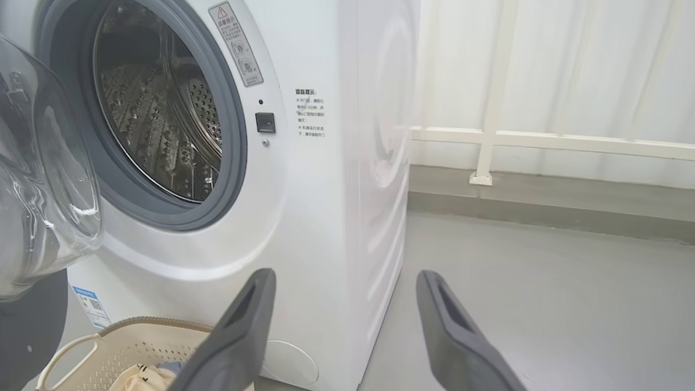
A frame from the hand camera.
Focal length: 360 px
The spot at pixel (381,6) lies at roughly 45 cm from the camera.
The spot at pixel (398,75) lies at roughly 60 cm from the camera.
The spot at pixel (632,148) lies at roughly 112 cm from the camera.
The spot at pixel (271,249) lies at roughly 47 cm from the camera.
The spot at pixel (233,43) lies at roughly 40 cm from the camera.
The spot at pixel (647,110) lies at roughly 108 cm from the camera.
